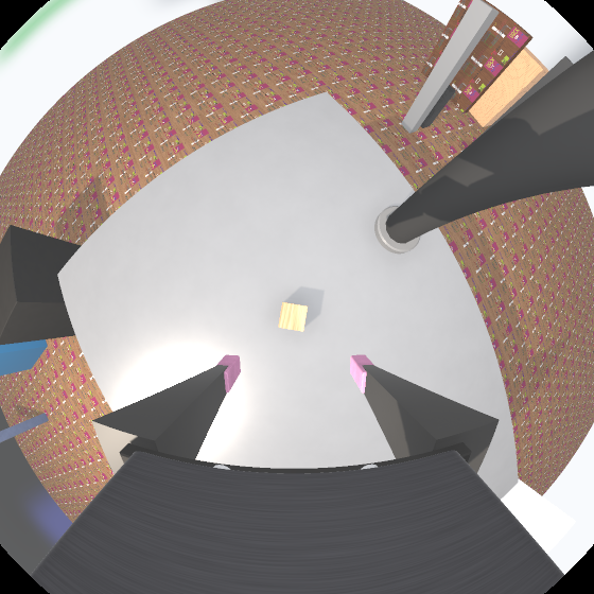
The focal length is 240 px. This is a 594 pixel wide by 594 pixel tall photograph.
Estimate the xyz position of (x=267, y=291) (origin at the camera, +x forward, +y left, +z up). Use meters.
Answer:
(0.412, 0.050, 0.010)

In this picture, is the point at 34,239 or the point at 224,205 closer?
the point at 224,205

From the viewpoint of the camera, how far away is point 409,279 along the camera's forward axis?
41.5 centimetres

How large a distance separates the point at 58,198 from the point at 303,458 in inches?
107.78

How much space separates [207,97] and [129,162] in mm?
806

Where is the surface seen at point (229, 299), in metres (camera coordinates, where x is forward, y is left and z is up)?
(0.410, 0.118, -0.005)

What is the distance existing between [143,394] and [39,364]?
2346 mm

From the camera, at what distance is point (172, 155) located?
1.343m

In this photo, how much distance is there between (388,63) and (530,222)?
2.000m

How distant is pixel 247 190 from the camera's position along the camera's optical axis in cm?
41.7

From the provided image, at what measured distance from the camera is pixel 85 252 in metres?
0.410

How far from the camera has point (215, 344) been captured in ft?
1.337

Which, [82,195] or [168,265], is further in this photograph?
[82,195]

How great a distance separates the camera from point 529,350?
132.7 centimetres

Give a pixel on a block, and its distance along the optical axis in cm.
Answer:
(293, 316), 37.1 cm

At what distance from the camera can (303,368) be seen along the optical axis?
0.408m

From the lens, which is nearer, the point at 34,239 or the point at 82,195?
the point at 34,239

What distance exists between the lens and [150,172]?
4.388 ft
